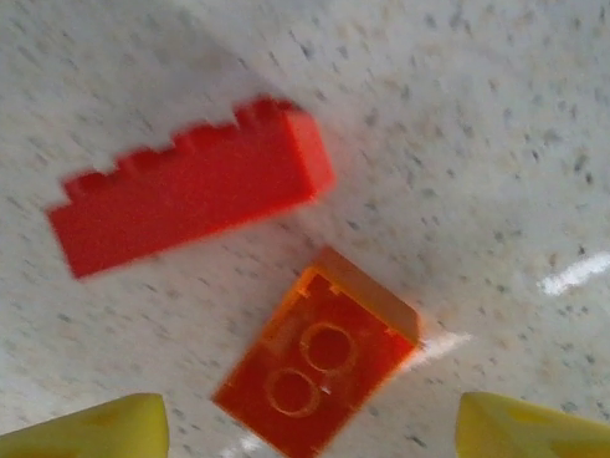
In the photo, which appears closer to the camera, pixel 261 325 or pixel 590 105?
pixel 590 105

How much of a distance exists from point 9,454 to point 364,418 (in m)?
0.099

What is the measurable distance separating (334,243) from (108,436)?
0.078 m

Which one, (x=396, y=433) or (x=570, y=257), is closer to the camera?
(x=570, y=257)

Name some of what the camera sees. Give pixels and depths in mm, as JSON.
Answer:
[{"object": "orange brick", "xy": [318, 371], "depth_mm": 120}, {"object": "red brick", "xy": [190, 188], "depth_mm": 107}]

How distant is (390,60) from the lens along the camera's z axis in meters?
0.121

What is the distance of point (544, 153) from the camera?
118mm

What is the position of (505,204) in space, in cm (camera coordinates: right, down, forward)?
(5.1, -0.6, 12.3)

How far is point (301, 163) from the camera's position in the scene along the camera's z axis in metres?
0.100

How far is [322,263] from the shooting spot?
0.119 m

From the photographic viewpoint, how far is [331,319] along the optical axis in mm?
117

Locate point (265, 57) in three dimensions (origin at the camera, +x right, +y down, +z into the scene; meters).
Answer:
(-0.010, -0.044, 0.127)

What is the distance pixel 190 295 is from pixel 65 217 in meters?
0.046

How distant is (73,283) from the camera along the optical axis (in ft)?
0.504

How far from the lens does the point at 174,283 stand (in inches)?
5.76

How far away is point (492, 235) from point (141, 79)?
0.340ft

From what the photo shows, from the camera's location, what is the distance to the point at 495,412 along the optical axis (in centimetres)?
7.9
